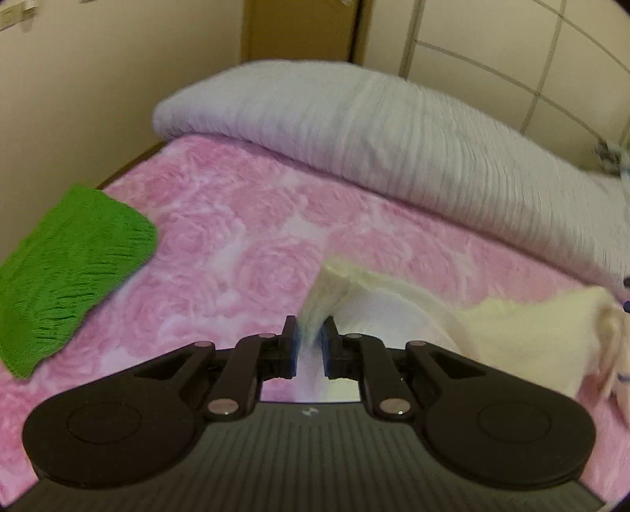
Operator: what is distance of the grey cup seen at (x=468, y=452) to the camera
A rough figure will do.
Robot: Not visible
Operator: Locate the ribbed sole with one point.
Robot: Ribbed sole not visible
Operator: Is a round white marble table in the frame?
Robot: No
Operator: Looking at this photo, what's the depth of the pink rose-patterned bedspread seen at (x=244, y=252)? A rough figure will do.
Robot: 33 centimeters
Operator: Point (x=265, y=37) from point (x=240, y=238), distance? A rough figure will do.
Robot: 189 centimeters
